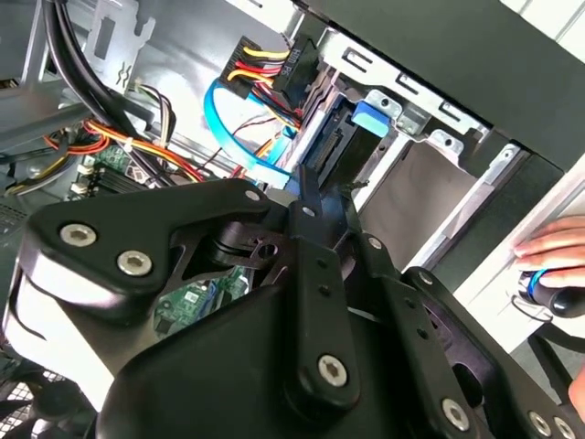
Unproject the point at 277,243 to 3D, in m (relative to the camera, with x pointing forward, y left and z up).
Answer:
(0.115, 0.004, -0.008)

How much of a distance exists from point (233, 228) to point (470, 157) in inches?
4.56

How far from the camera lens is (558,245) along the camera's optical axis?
335mm

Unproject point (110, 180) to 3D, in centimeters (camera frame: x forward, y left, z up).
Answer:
(32.5, 16.4, 3.3)

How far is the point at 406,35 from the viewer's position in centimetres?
13.4

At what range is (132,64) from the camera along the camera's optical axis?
24.6cm

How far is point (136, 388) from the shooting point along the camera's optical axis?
0.178 feet

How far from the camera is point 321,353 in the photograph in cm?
6.7

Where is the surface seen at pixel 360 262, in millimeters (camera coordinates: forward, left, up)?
(115, -22, -15)

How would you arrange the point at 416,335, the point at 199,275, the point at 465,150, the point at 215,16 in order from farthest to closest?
the point at 215,16 > the point at 465,150 > the point at 199,275 > the point at 416,335

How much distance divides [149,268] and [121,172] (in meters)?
0.291

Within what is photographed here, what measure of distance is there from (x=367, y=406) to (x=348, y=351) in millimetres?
11

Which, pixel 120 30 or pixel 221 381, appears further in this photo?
pixel 120 30

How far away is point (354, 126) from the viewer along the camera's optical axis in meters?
0.169

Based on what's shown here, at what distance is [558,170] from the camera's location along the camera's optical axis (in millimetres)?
154

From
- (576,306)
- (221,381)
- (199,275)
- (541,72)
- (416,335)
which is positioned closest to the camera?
(221,381)

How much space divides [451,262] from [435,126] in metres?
0.066

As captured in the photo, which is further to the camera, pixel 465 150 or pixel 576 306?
pixel 576 306

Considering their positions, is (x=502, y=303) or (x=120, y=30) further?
(x=502, y=303)

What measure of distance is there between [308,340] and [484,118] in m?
0.126

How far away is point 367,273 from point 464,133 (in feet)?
0.285

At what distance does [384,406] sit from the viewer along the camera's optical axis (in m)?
0.070

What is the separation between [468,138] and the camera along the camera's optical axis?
0.162m
